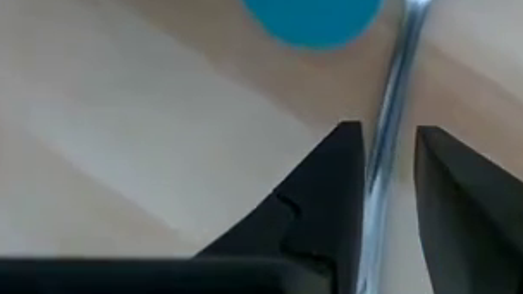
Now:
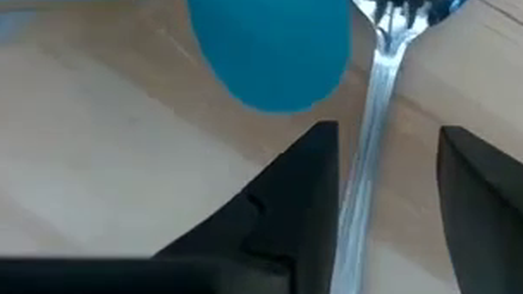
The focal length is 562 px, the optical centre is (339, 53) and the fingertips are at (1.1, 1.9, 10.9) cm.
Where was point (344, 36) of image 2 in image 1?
out of view
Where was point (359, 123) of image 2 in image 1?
[387, 74]
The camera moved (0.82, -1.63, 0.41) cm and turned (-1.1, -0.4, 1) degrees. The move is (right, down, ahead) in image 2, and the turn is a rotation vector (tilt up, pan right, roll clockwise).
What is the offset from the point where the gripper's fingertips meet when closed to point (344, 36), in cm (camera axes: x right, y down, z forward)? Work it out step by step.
Match in image 1: out of view, so can't triangulate
Estimated depth ≈ 13.7 cm
Right of the camera = (x - centre x) × depth / focal length = (344 - 339) × 13.7 / 562 = 0.1 cm
Down from the camera = (y - centre y) × depth / focal length = (36 - 53) × 13.7 / 562 = -0.4 cm
Offset = (right, down, depth) - fingertips = (0.1, -0.4, 13.7) - (1.1, 1.9, 10.9) = (-1.0, -2.3, 2.8) cm
Is that point where the fingertips would close? no
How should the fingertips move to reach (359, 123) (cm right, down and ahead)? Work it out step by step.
Match in image 1: (387, 74)
Lens distortion: small
Without the rotation = (387, 74) rotated by (1.1, 0.4, -1) degrees = (391, 62)
Shift in y = 62 - 123 = -61 px
Pixels from centre = 62 - 53 = 9 px
Depth = (focal length × move down - pixels from centre × move ahead) / shift = (562 × (-1.63) - 9 × 0.41) / (-61) = (-916.06 - 3.69) / (-61) = -919.75 / (-61) = 15.1 cm
Right of the camera = (x - centre x) × depth / focal length = (359 - 339) × 15.1 / 562 = 0.5 cm
Down from the camera = (y - centre y) × depth / focal length = (123 - 53) × 15.1 / 562 = 1.9 cm
Offset = (right, down, depth) - fingertips = (0.5, 1.9, 15.1) - (1.1, 1.9, 10.9) = (-0.6, 0.0, 4.2) cm
Is that point where the fingertips would close? no
